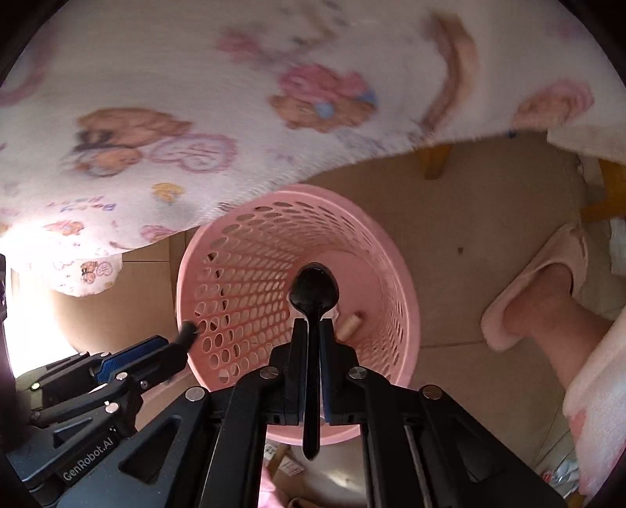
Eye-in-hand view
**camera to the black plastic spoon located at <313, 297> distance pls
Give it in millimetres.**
140 mm.

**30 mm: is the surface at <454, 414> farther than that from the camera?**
Yes.

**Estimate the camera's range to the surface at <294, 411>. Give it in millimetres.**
62 mm.

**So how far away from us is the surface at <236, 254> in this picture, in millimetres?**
280 mm.

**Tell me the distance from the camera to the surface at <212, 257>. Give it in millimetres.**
255 mm.

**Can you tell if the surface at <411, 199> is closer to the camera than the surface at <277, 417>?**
No.

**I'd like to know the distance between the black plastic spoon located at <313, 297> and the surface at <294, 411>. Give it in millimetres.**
81 mm.

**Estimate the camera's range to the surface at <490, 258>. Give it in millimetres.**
303 mm.

